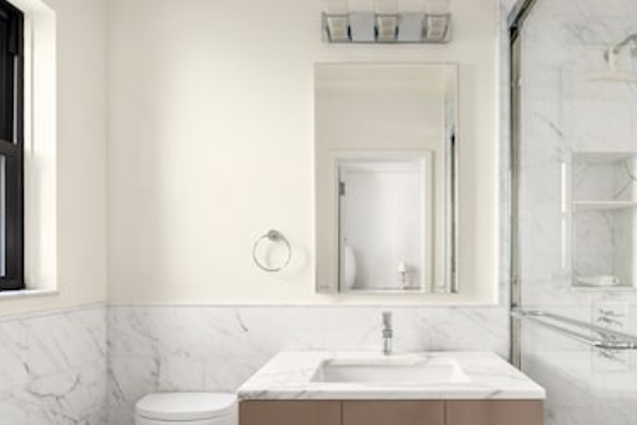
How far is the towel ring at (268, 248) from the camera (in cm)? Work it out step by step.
Edge pixels: (271, 229), (271, 273)
True span ≈ 18.5 cm
Span in pixels = 273 − 229 = 44 px
Focal length ≈ 510 px
Distance from the camera = focal length × true span ÷ span in pixels = 510 × 18.5 ÷ 44 = 214.4 cm
